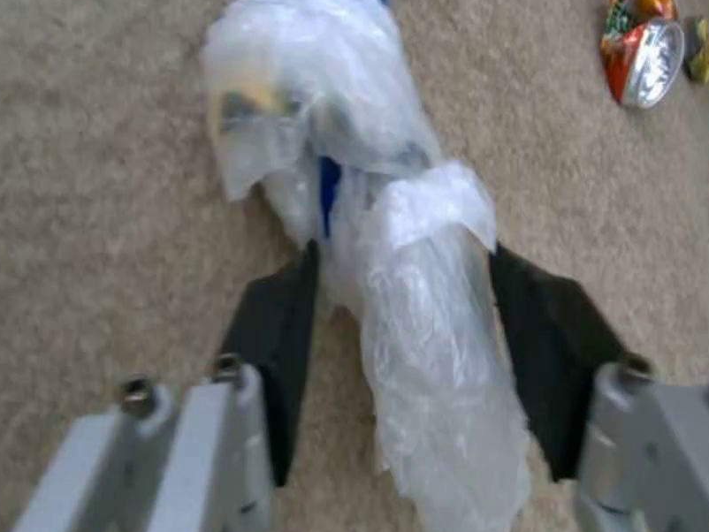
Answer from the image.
**Question:** Compute the depth of the spot at pixel (x=405, y=88) in camera coordinates. Give it in cm. Reply in plain English.
**Answer:** The distance from the camera to the spot at pixel (x=405, y=88) is 13.4 cm.

**Question:** How far into the scene is the spot at pixel (x=441, y=106), counting from the camera (cm)? Reply in plain English.
**Answer:** The range from the camera to the spot at pixel (x=441, y=106) is 19.7 cm.

**Question:** Is the camera more than 5.8 cm away from the spot at pixel (x=385, y=57)? Reply YES or NO.
**Answer:** YES

**Question:** Please estimate how far the spot at pixel (x=395, y=138) lies from the spot at pixel (x=405, y=88). Give it in cm. Reply in plain English.
**Answer:** The vector from the spot at pixel (x=395, y=138) to the spot at pixel (x=405, y=88) has a length of 1.4 cm.

**Question:** How far into the scene is the spot at pixel (x=508, y=200), counting from the camera (cm)? Reply in plain English.
**Answer:** As far as I can tell, the spot at pixel (x=508, y=200) is 20.9 cm from the camera.

**Question:** Depth reading at the spot at pixel (x=571, y=463) (cm)? Reply in plain English.
**Answer:** From the viewpoint of this photo, the spot at pixel (x=571, y=463) is 8.9 cm away.

